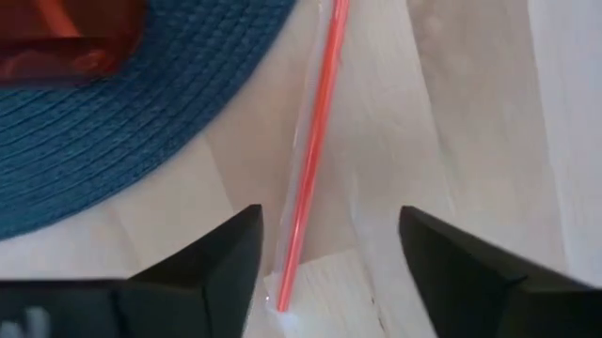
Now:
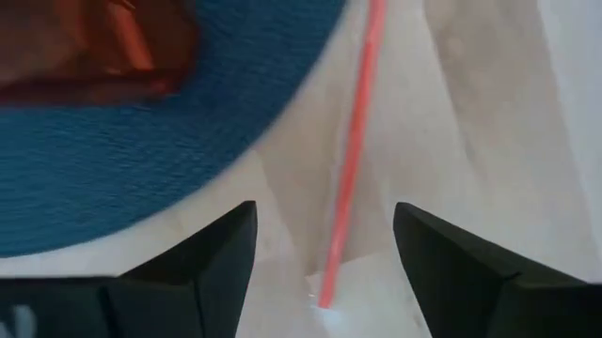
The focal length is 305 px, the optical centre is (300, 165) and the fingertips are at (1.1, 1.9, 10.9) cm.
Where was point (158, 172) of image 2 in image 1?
[85, 160]
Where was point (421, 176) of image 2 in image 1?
[392, 169]
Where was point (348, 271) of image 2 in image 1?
[307, 272]
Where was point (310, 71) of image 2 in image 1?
[270, 47]
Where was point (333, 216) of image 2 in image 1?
[293, 211]
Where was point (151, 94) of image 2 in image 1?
[83, 69]
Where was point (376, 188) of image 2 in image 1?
[341, 181]
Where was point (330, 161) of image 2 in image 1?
[290, 149]
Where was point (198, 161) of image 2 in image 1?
[133, 148]
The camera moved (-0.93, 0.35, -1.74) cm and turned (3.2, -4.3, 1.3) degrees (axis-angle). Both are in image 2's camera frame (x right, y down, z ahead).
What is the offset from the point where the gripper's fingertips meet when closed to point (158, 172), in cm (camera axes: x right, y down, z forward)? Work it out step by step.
Same point in image 1: (85, 160)
Lens distortion: small
Without the rotation = (85, 160) rotated by (-3.2, 4.3, -1.3) degrees = (118, 181)
Disparity in x = 118 - 158 = -40 px
Pixels from centre = 118 - 300 = -182 px
Depth = (focal length * move right - pixels from centre * move ahead) / disparity = (305 * (-0.93) - (-182) * (-1.74)) / (-40) = (-283.65 - 316.68) / (-40) = -600.33 / (-40) = 15.0 cm
Right of the camera = (x - centre x) * depth / focal length = (158 - 300) * 15.0 / 305 = -7.0 cm
Down from the camera = (y - centre y) * depth / focal length = (172 - 165) * 15.0 / 305 = 0.3 cm
Offset = (right, down, depth) - fingertips = (-7.0, 0.3, 15.0) - (1.1, 1.9, 10.9) = (-8.1, -1.6, 4.1) cm
Would closing now pinch that exact spot? no
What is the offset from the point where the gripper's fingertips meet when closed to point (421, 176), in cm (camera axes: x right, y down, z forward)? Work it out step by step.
Same point in image 1: (392, 169)
Lens distortion: small
Without the rotation = (392, 169) rotated by (-3.2, 4.3, -1.3) degrees = (418, 184)
Disparity in y = 184 - 176 = 8 px, too small to triangulate
Estimated depth ~ 15.3 cm
Right of the camera = (x - centre x) * depth / focal length = (421 - 300) * 15.3 / 305 = 6.1 cm
Down from the camera = (y - centre y) * depth / focal length = (176 - 165) * 15.3 / 305 = 0.6 cm
Offset = (right, down, depth) - fingertips = (6.1, 0.6, 15.3) - (1.1, 1.9, 10.9) = (5.0, -1.3, 4.4) cm
Would closing now pinch that exact spot? no
